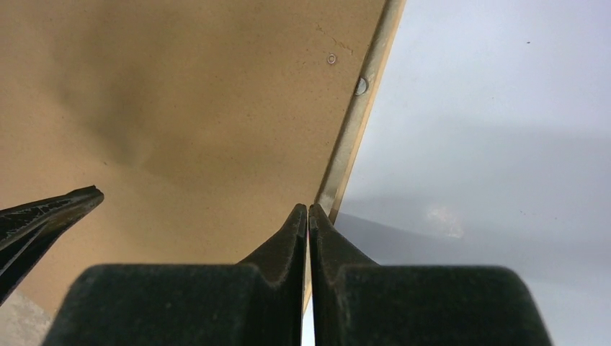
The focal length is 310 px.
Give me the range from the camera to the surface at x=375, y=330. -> approx. 0.030 m
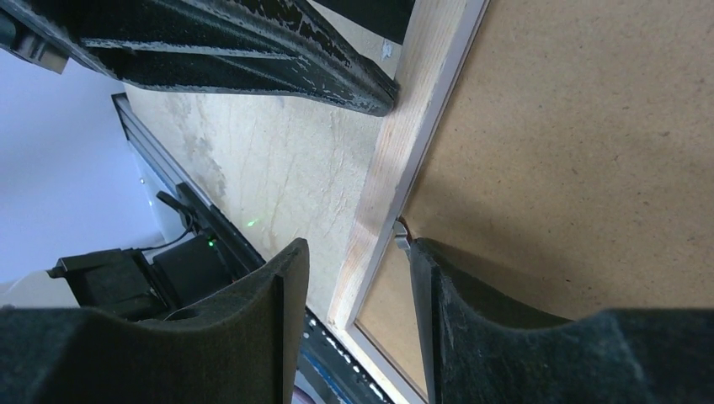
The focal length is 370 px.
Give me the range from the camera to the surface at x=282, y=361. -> approx. 0.098 m
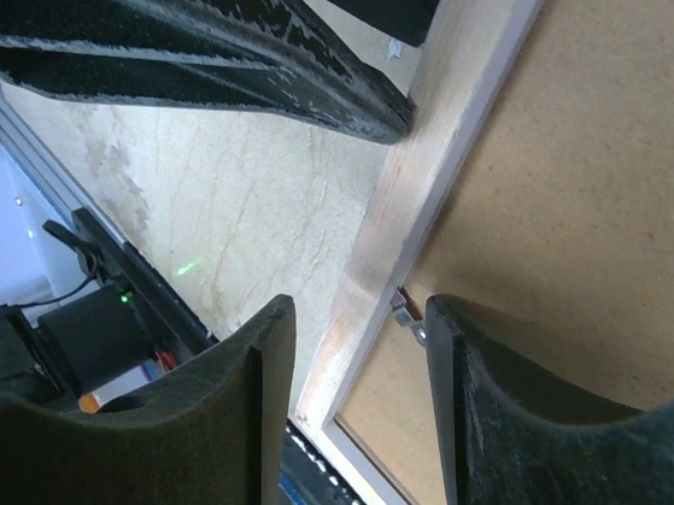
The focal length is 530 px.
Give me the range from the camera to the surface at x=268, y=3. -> approx. 0.079 m
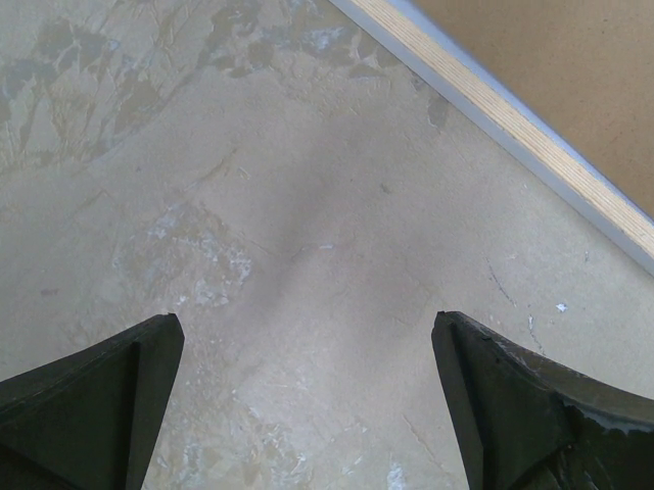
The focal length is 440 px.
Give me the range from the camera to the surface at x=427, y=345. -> approx. 0.282 m
